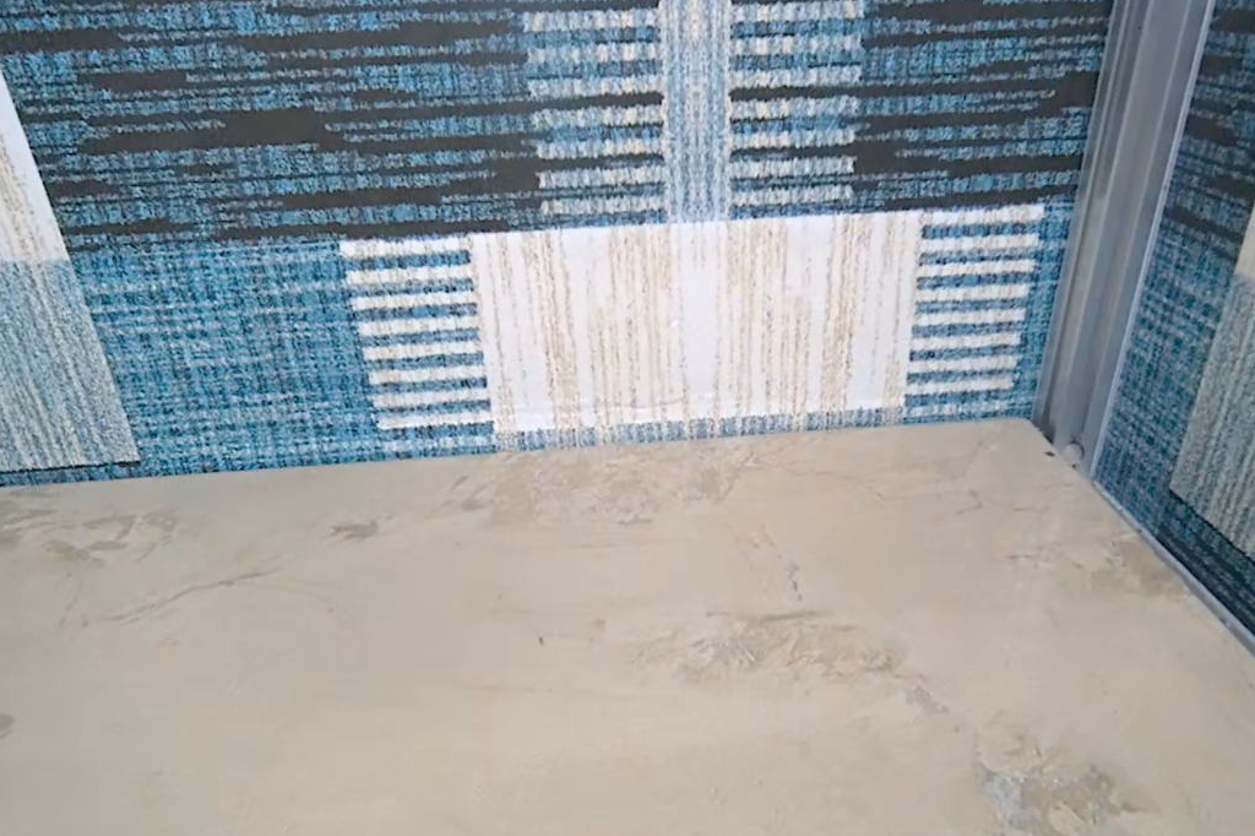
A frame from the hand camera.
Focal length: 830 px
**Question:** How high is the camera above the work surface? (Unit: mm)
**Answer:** Approximately 214 mm

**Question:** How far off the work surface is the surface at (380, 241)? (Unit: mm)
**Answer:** Approximately 101 mm

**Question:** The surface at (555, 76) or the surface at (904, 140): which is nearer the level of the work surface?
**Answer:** The surface at (904, 140)

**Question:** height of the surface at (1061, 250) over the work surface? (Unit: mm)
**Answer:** Approximately 79 mm

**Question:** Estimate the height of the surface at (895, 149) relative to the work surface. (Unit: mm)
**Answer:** Approximately 133 mm

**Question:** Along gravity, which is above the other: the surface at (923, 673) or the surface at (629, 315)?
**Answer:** The surface at (629, 315)

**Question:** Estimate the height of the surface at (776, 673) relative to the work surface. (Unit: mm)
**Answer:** Approximately 0 mm

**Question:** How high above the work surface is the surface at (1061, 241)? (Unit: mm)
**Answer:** Approximately 84 mm

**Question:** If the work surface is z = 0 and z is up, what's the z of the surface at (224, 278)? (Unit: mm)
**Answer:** Approximately 87 mm

